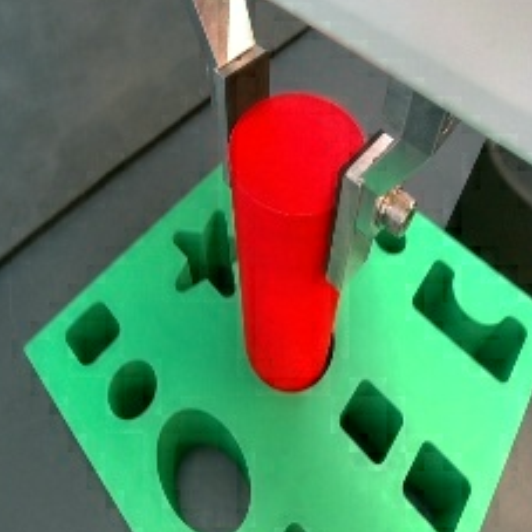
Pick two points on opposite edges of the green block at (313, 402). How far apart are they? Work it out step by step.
Real size ≈ 26.4 cm
Endpoints: (33, 341), (509, 446)
Apparent size = √((509 - 33)² + (446 - 341)²) = 487 px
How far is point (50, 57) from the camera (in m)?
0.308
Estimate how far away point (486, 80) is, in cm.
6.3
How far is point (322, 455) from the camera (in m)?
0.185
